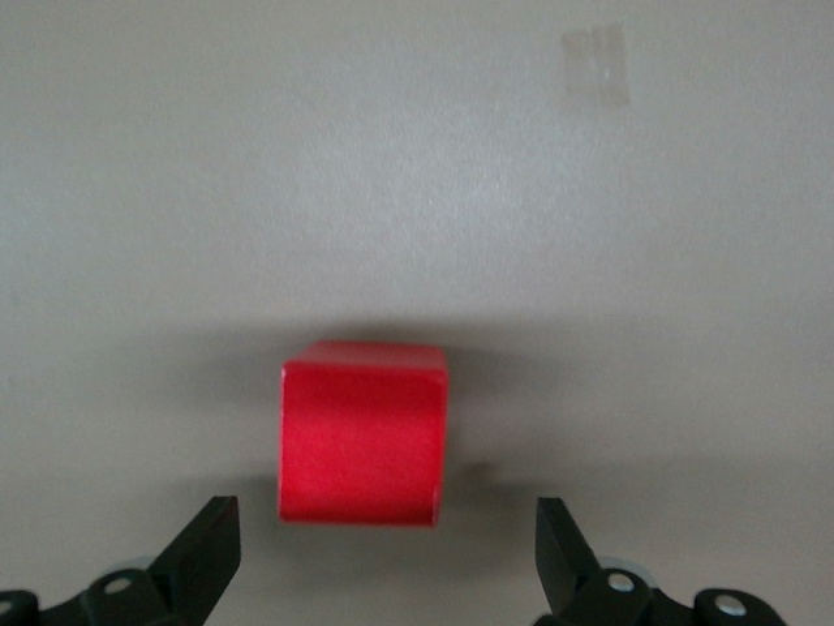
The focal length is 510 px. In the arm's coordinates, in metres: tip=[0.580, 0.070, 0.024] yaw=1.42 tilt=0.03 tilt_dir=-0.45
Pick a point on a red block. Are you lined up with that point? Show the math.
Red block: pixel (362, 404)
Where the gripper would land: (389, 509)
Offset right in the picture ≈ -0.005 m
Offset up in the picture ≈ 0.040 m
Picture right, in the arm's axes = (cos(yaw), sin(yaw)) = (cos(1.42), sin(1.42)) = (0.150, 0.989)
Picture up, in the arm's axes = (-sin(yaw), cos(yaw)) = (-0.989, 0.150)
Move = offset right * picture right + offset up * picture up = -0.005 * (0.150, 0.989) + 0.040 * (-0.989, 0.150) = (-0.040, 0.001) m
New position = tip + move = (0.580, 0.070) + (-0.040, 0.001) = (0.540, 0.071) m
Distance to move = sqrt((-0.040)^2 + 0.001^2) = 0.040 m
Lined up (within 0.02 m)? 0.040 >= 0.02, so no
